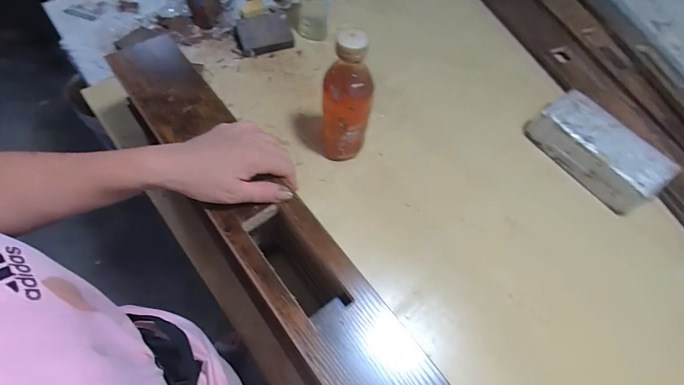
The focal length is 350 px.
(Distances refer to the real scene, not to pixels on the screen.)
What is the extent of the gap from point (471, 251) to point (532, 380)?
17.3 cm

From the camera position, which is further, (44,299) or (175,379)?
(175,379)

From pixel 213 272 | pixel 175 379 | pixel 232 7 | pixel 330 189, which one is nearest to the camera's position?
pixel 175 379

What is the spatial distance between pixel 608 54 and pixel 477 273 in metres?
0.60

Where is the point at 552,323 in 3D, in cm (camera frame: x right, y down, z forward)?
(28.7, 17.9, 47.8)

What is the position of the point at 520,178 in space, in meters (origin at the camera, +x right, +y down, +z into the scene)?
(0.306, -0.023, 0.598)

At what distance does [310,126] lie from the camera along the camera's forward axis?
1.913 feet

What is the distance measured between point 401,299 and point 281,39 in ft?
1.80

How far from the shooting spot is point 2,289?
0.617 feet

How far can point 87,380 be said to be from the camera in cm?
19.4

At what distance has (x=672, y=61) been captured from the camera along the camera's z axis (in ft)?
2.36

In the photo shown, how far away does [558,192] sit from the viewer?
0.59m

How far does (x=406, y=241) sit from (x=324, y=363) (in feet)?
0.83

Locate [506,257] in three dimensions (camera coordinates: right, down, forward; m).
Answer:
(0.244, 0.097, 0.518)

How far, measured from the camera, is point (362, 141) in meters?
0.55

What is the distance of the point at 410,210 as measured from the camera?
0.54 meters

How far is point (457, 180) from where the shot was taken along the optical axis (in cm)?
57.4

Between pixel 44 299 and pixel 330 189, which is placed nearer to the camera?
pixel 44 299

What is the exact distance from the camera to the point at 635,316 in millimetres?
505

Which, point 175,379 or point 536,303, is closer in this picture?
point 175,379

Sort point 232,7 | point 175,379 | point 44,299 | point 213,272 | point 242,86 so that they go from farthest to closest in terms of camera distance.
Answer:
1. point 232,7
2. point 242,86
3. point 213,272
4. point 175,379
5. point 44,299

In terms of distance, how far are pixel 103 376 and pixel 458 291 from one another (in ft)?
1.35

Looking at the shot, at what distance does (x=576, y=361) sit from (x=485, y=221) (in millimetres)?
213
